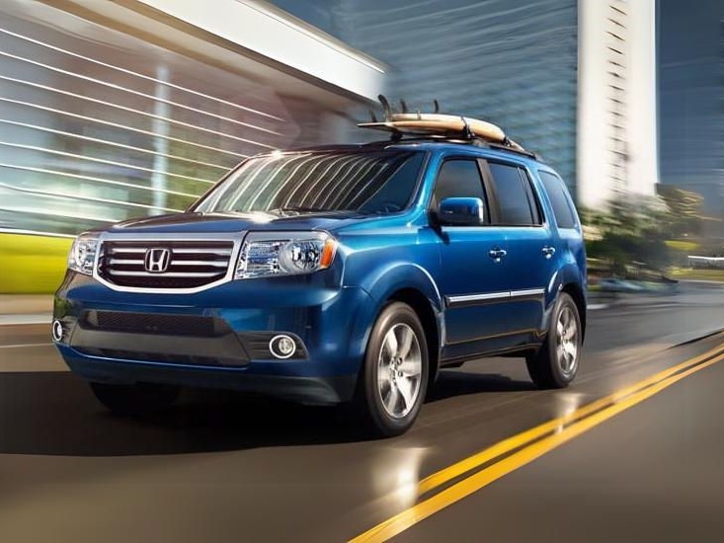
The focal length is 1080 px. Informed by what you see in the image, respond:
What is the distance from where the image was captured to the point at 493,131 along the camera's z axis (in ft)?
28.7

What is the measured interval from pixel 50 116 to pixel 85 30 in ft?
8.91

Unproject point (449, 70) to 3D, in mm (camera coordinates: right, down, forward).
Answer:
(5924, -13549, 73104)

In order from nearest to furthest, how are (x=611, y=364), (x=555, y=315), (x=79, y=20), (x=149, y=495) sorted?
(x=149, y=495)
(x=555, y=315)
(x=611, y=364)
(x=79, y=20)

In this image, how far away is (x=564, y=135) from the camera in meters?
69.3

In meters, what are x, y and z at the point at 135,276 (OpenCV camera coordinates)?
(-1.28, 0.03, 6.12)

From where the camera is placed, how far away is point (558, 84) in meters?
70.5

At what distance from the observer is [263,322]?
5.75 meters

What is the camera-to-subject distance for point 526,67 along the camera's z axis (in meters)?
70.9

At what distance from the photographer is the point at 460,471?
18.3 ft

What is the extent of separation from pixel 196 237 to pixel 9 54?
23966 mm

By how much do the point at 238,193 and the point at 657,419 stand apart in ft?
10.9

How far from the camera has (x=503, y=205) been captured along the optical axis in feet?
26.6

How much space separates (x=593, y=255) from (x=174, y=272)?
37723 millimetres

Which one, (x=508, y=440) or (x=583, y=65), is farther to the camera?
(x=583, y=65)

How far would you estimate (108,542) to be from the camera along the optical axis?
13.4 feet

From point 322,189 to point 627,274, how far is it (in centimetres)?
3891

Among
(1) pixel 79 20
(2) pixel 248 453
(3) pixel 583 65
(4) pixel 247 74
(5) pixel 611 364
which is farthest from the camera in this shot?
(3) pixel 583 65

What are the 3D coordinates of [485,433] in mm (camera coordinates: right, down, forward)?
(766, 1008, 6732)

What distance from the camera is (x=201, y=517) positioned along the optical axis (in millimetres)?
4490

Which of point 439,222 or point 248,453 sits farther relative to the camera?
point 439,222

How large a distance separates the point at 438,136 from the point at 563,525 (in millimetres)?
4123

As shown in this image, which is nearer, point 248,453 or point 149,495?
point 149,495
